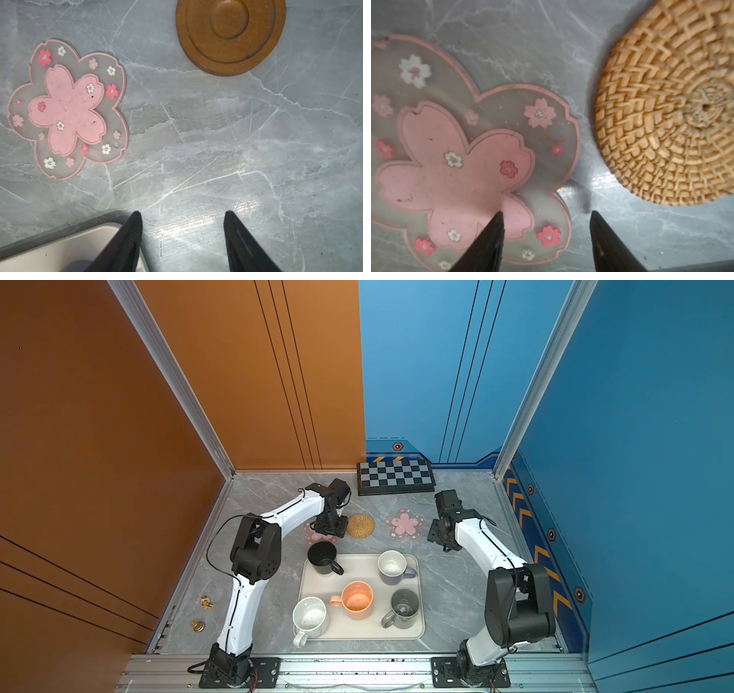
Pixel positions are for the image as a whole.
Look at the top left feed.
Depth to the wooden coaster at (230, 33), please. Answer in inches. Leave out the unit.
6.2

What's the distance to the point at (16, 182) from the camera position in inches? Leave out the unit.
7.7

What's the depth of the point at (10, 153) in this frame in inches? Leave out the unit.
7.7

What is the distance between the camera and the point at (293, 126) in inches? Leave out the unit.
6.5

